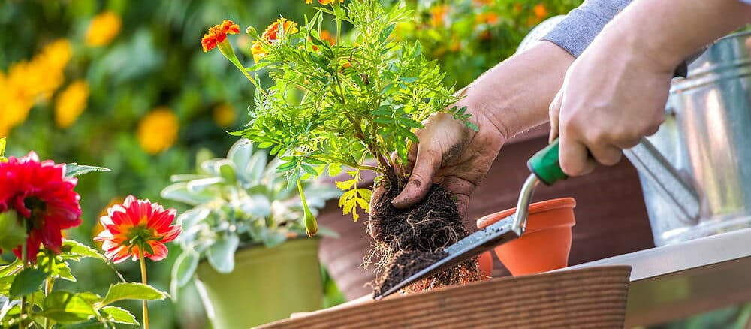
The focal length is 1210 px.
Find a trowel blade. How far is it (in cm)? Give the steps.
Position in the image: (463, 251)
Edge pixels: (376, 299), (513, 221)
Size in pixels = √((513 − 376)² + (299 − 221)²) = 158 px
Physical size ≈ 13.1 cm
Depth = focal length × physical size ÷ size in pixels = 1210 × 13.1 ÷ 158 = 100.3 cm
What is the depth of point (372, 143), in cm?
116.7
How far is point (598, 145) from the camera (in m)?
1.01
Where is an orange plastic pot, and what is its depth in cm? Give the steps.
Position in the image: (538, 237)
Edge pixels: (501, 261), (575, 206)
Size in pixels = √((575 − 501)² + (261 − 206)²) = 92 px
Physical size ≈ 9.4 cm
Depth = focal length × physical size ÷ size in pixels = 1210 × 9.4 ÷ 92 = 123.6 cm
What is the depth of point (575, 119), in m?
1.00
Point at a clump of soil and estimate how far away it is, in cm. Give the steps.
Position in the image: (416, 240)
Edge pixels: (371, 206), (472, 281)
Size in pixels = √((472 − 371)² + (281 − 206)²) = 126 px
Physical size ≈ 12.1 cm
Depth = focal length × physical size ÷ size in pixels = 1210 × 12.1 ÷ 126 = 116.2 cm
